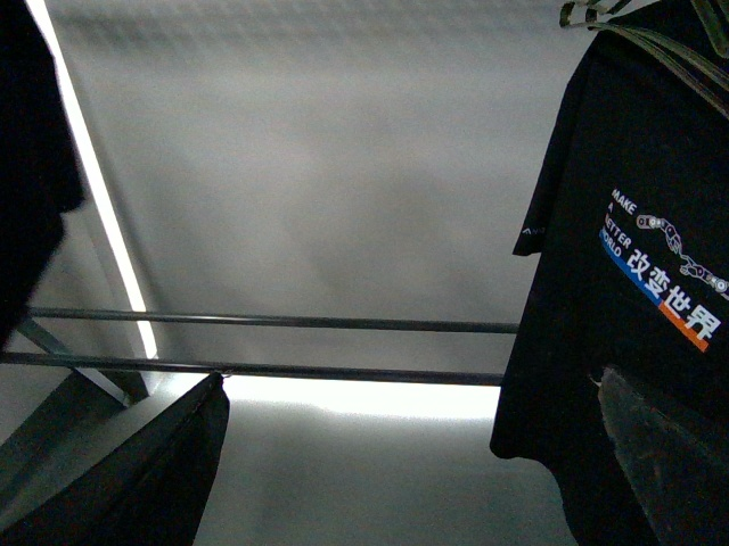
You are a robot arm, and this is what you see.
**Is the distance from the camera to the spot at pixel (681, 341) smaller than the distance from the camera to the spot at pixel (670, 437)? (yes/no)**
no

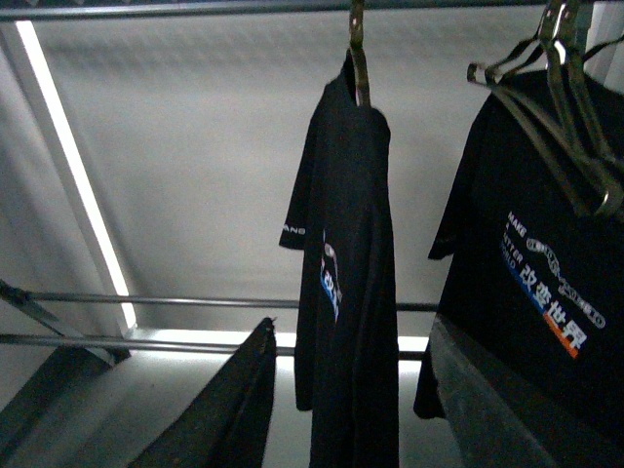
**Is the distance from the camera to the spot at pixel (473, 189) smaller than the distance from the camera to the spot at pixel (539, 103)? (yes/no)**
no

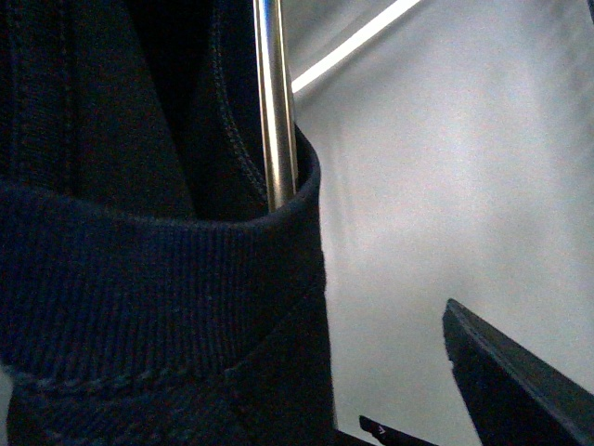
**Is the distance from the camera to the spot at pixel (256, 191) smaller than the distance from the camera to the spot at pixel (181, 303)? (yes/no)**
no

